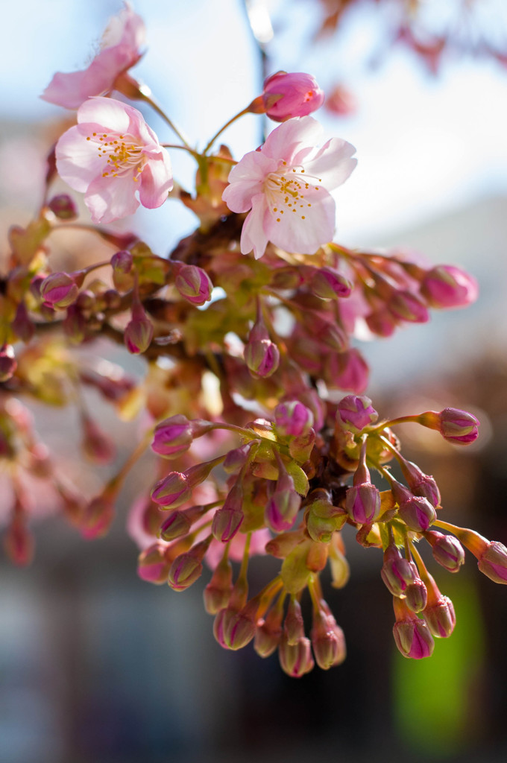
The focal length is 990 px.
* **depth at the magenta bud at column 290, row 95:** 22.8 centimeters
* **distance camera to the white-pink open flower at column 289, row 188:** 23.1 centimeters
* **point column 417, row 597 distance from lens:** 21.0 centimeters
